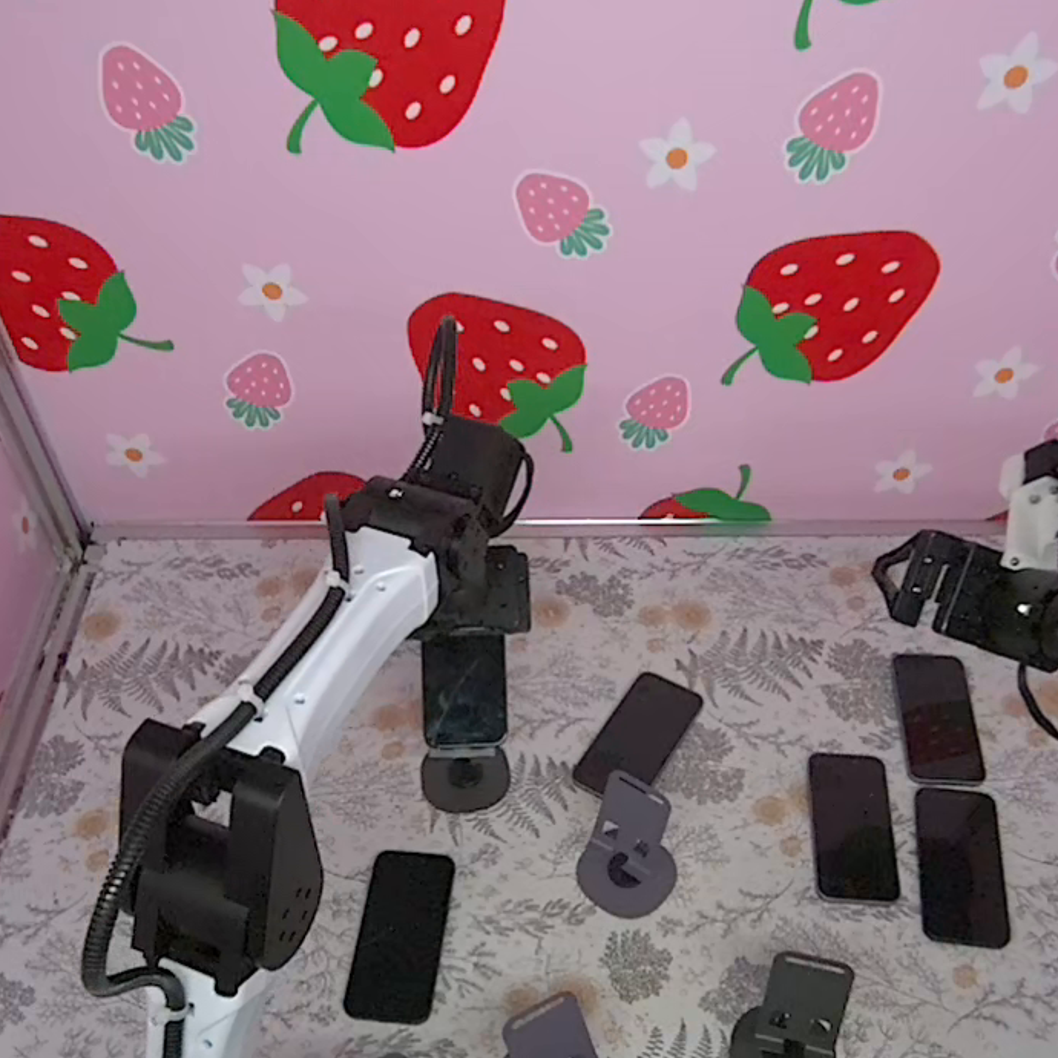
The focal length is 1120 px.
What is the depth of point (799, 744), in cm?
106.3
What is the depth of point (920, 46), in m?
0.88
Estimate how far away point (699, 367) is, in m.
1.12
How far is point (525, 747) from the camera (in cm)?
105.5
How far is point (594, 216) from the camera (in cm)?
99.8
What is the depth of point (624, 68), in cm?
90.1
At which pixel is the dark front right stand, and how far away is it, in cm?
(785, 1051), 82.5 cm
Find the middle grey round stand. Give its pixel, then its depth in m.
(629, 867), 0.920 m
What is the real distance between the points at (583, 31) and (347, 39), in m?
0.19
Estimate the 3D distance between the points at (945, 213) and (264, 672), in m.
0.76
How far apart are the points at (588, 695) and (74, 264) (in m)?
0.62
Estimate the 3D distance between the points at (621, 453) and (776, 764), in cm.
37.2
